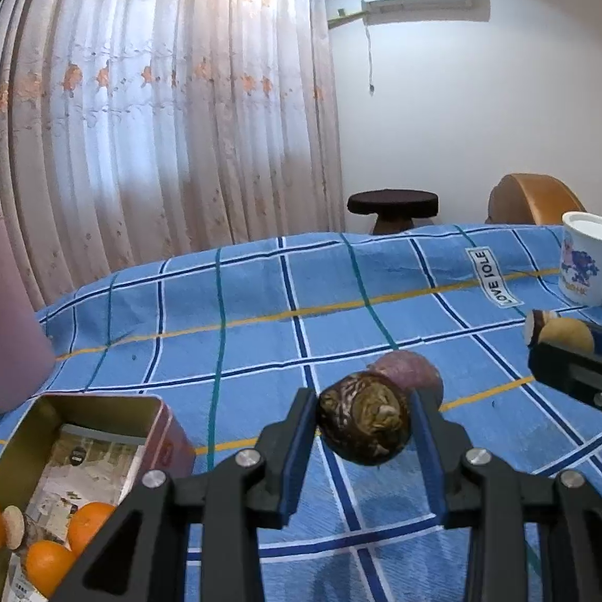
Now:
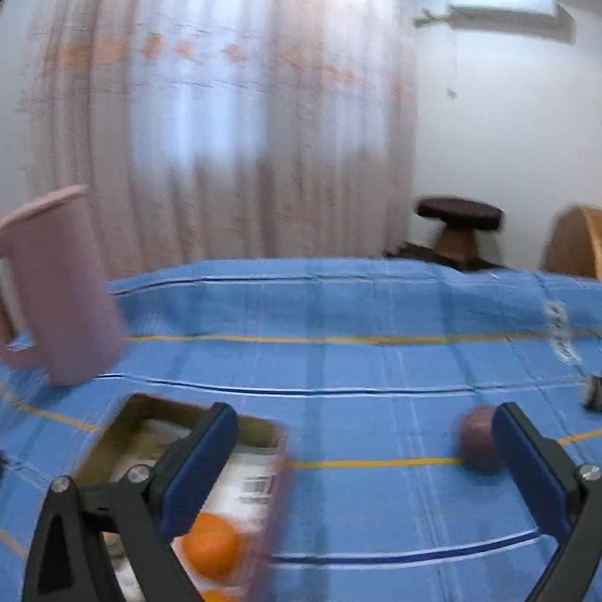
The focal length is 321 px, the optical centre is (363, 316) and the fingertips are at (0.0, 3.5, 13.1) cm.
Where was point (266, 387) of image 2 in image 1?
[174, 379]
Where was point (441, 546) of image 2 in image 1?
[355, 529]
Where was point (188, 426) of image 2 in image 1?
[95, 426]
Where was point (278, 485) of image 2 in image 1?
[155, 472]
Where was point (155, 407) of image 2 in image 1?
[66, 412]
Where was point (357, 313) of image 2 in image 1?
[261, 291]
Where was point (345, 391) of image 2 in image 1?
[252, 368]
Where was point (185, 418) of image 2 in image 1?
[91, 418]
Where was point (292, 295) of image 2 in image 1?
[194, 285]
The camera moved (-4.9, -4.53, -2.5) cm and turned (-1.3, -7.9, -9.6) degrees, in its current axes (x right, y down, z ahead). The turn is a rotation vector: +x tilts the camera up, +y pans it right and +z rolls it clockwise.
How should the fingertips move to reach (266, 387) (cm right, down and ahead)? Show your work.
Match in image 1: (174, 379)
Lens distortion: noticeable, but triangulation still works here
With the camera's turn undone = (174, 379) rotated by (1.3, 7.9, 9.6) degrees = (223, 341)
Disparity in y = 341 - 387 = -46 px
Pixels from centre = 341 - 316 = 25 px
Depth = (focal length × move down - pixels from centre × move ahead) / disparity = (321 × (-4.53) - 25 × (-2.5)) / (-46) = (-1454.13 - (-62.5)) / (-46) = -1391.63 / (-46) = 30.3 cm
Right of the camera ≈ -9.6 cm
Down from the camera ≈ 7.1 cm
Offset = (right, down, depth) - fingertips = (-9.6, 7.1, 30.3) - (0.0, 3.5, 13.1) = (-9.6, 3.6, 17.2) cm
Is that point where the fingertips would close? no
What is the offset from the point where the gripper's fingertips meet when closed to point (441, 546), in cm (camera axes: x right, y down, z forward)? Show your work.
Match in image 1: (355, 529)
Lens distortion: too large to triangulate
Depth by eye ≈ 16.7 cm
Right of the camera ≈ 5.1 cm
Down from the camera ≈ 15.1 cm
Offset = (right, down, depth) - fingertips = (5.1, 15.1, 16.7) - (0.0, 3.5, 13.1) = (5.1, 11.6, 3.6) cm
Is that point where the fingertips would close? no
